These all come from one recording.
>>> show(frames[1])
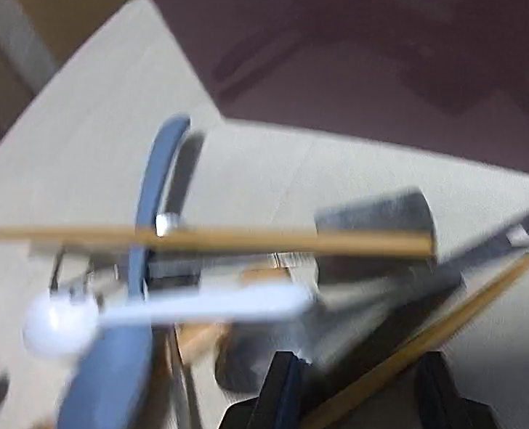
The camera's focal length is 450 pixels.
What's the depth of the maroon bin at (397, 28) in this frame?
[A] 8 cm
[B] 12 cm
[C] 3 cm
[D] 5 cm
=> [B]
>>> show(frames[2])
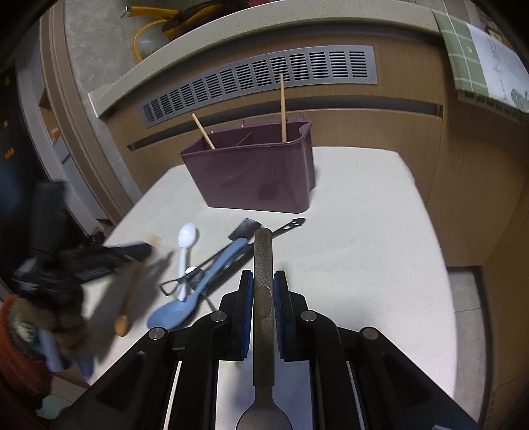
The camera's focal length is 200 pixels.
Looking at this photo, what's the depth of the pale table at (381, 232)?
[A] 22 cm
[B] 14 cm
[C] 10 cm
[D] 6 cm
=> [A]
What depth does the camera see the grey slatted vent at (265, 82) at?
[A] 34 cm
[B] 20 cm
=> [A]
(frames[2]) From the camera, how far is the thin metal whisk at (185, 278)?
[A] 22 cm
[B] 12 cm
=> [A]
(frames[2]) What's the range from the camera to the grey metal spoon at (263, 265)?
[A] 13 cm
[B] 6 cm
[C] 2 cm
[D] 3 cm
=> [A]
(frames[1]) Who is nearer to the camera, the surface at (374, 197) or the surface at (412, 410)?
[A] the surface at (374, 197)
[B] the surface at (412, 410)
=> [B]
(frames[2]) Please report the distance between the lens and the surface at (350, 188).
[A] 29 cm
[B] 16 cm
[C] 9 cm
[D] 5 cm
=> [A]
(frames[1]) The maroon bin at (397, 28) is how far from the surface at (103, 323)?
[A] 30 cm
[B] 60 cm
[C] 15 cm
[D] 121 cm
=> [C]
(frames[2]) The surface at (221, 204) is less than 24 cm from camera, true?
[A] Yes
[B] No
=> [B]
